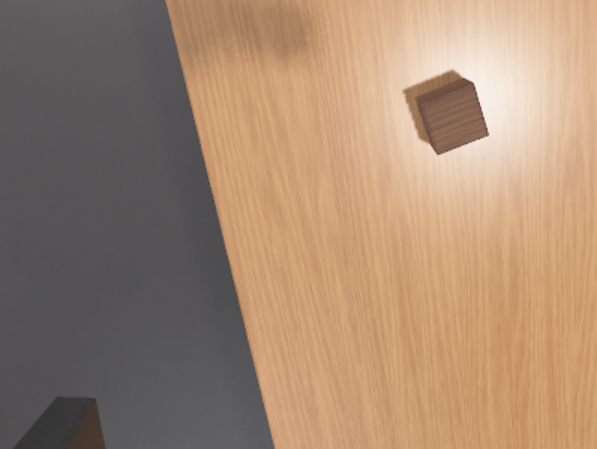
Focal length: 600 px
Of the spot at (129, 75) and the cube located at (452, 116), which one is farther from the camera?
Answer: the spot at (129, 75)
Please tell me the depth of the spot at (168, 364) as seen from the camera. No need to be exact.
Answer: around 148 cm
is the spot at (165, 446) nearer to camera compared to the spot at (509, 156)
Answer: no
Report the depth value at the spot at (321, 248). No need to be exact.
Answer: around 42 cm
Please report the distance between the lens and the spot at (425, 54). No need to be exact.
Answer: around 37 cm
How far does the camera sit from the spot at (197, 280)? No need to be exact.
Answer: around 140 cm
